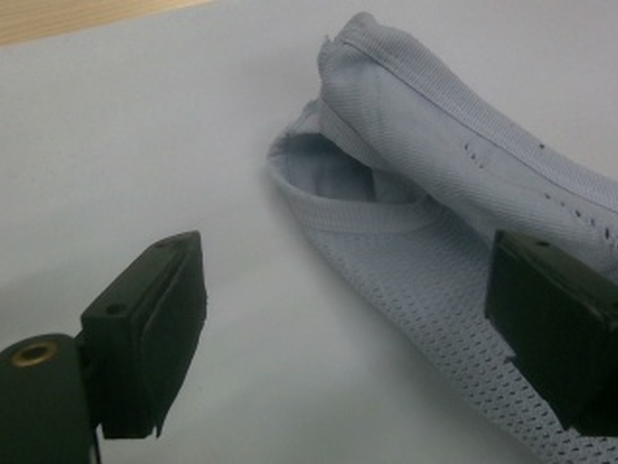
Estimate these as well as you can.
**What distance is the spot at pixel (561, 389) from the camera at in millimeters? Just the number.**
74

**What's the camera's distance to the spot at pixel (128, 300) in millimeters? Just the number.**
69

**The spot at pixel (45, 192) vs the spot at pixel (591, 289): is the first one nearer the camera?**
no

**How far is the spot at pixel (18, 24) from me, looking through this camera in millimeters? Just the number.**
219

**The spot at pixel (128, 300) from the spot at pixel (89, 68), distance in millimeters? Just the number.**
170

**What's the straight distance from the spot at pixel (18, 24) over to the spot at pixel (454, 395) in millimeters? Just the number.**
282

